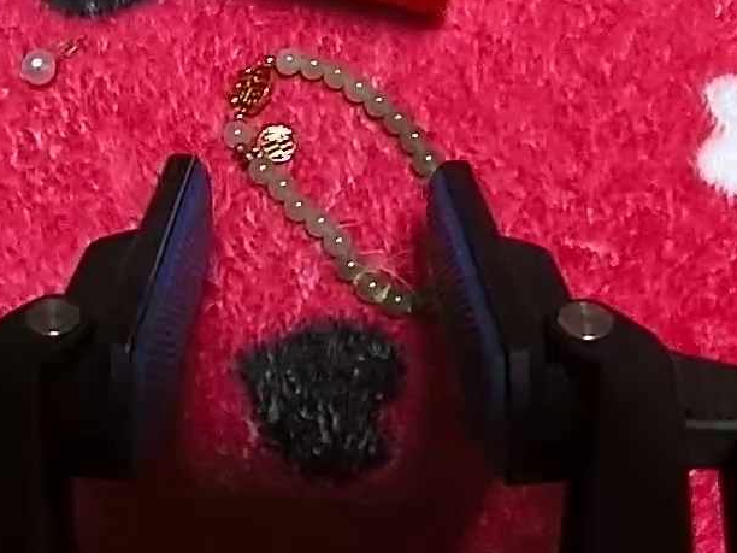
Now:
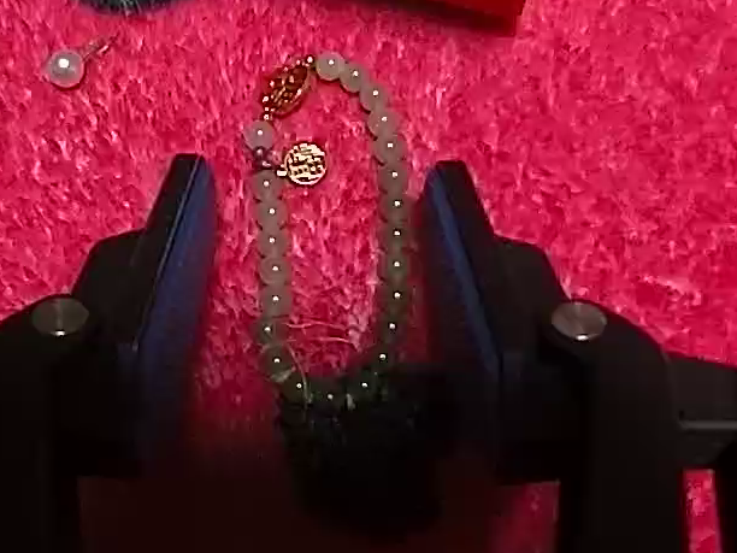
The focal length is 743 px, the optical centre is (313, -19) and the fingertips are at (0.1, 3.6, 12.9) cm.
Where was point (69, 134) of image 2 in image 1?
[43, 126]
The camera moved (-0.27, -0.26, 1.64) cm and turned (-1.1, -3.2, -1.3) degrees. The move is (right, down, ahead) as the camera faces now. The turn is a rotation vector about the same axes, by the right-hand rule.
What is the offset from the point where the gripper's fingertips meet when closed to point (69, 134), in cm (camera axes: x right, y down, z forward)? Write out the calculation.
Match in image 1: (43, 126)
Lens distortion: large, but it has little effect on this depth
Without the rotation = (43, 126) rotated by (1.1, 3.2, 1.3) degrees = (87, 103)
Parallax in y = 103 - 134 = -31 px
Pixels from centre = 103 - (-19) = 122 px
Depth = (focal length × move down - pixels from centre × move ahead) / parallax = (743 × (-0.26) - 122 × 1.64) / (-31) = (-193.18 - 200.08) / (-31) = -393.26 / (-31) = 12.7 cm
Right of the camera ≈ -4.4 cm
Down from the camera ≈ 2.8 cm
Offset = (right, down, depth) - fingertips = (-4.4, 2.8, 12.7) - (0.1, 3.6, 12.9) = (-4.5, -0.8, -0.2) cm
Between the fingers? maybe
